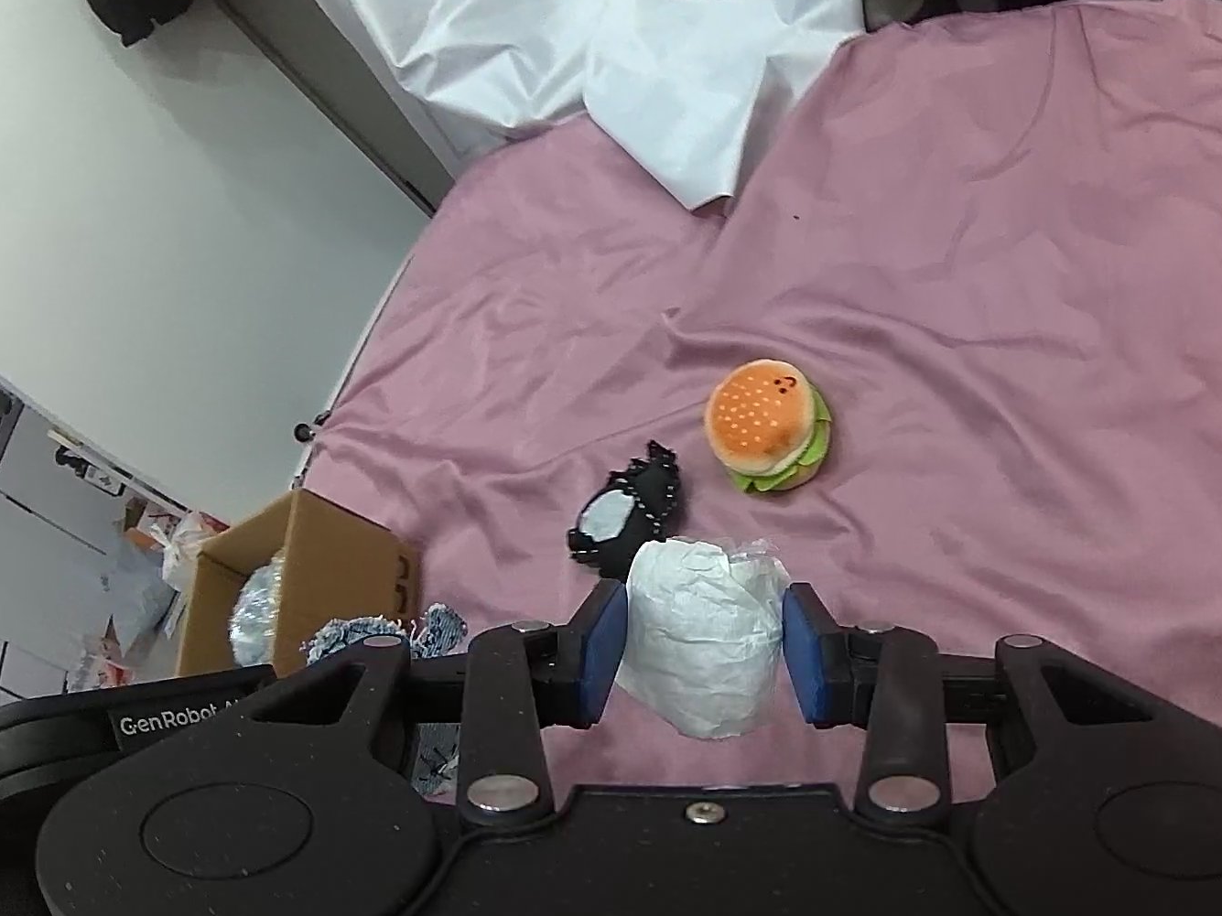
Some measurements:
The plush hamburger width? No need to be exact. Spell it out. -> five centimetres
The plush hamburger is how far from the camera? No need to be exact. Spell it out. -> twenty-seven centimetres
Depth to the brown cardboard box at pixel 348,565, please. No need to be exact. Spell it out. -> thirty-three centimetres
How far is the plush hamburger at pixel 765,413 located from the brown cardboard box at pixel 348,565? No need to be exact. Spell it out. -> twenty-four centimetres
